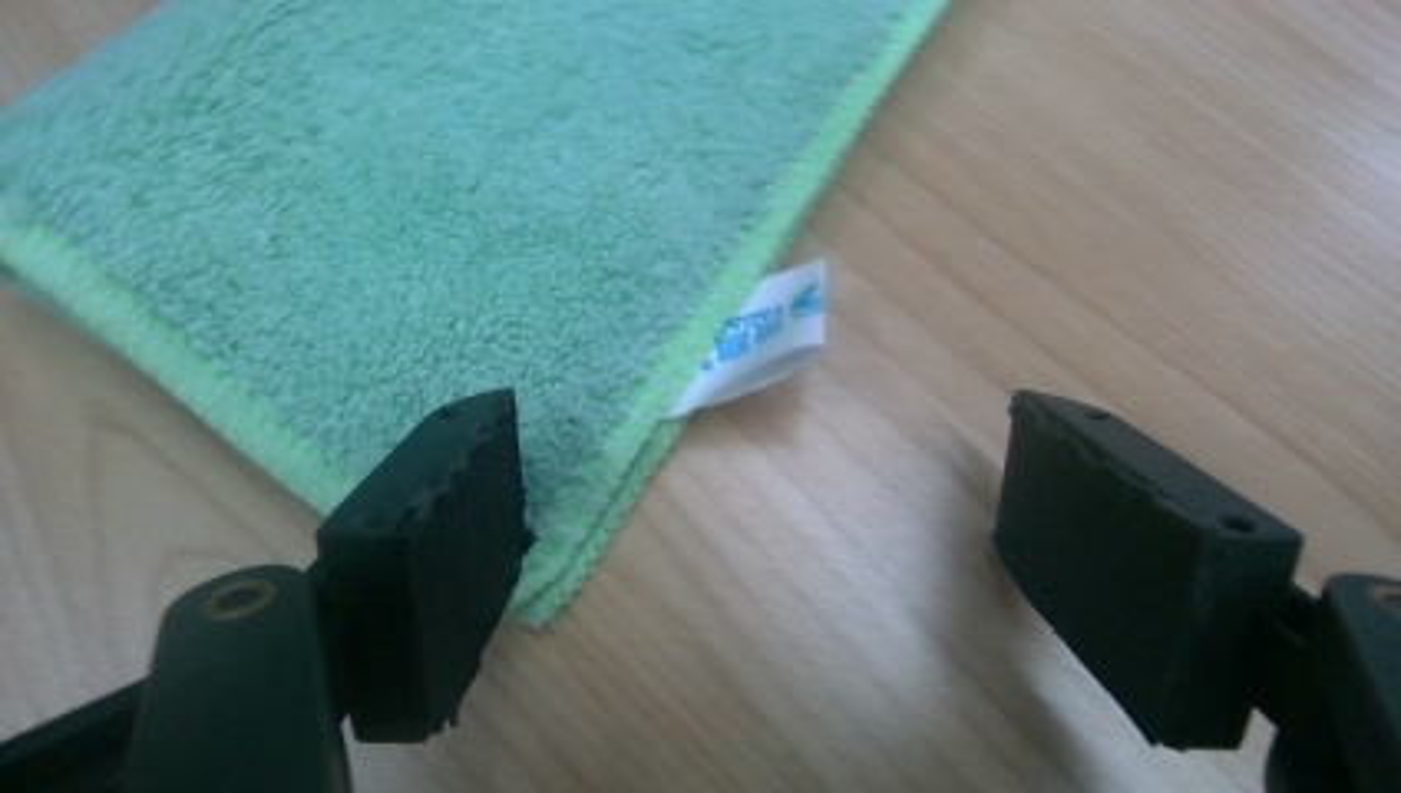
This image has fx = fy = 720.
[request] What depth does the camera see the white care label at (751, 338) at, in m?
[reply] 0.098 m
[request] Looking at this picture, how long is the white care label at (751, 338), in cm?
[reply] 2.6 cm
